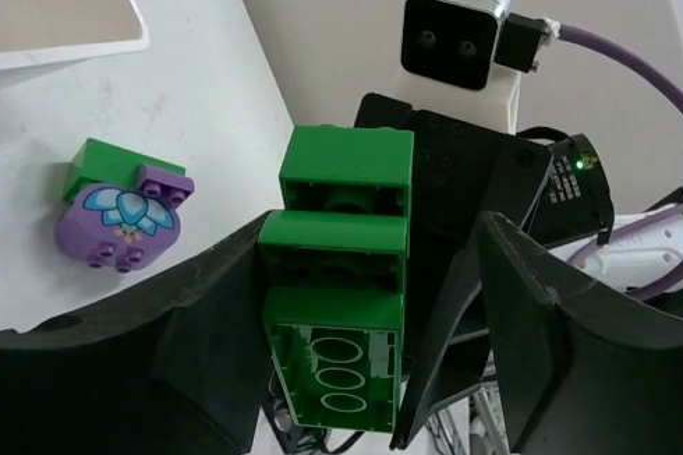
Making a collage where they overlap and the real depth order is kept, which of the green brick seen at (340, 169) or the green lego seen at (101, 162) goes in front?
Answer: the green brick
To crop this photo so the green brick seen at (340, 169) is cut out but the green lego seen at (101, 162) stays in, which side should be trimmed: right or left?
Answer: right
Cutting the print down the middle and keeping only the right piece, would you still have most of the green lego seen at (101, 162)?
Answer: no
